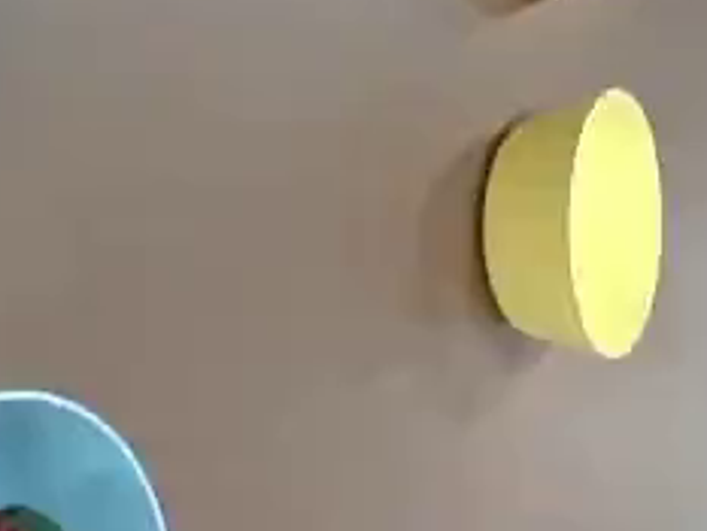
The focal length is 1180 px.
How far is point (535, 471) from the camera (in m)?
0.592
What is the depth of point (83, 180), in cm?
32.4
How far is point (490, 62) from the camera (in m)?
0.514
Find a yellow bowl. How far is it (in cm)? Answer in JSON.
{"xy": [550, 259], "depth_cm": 48.9}
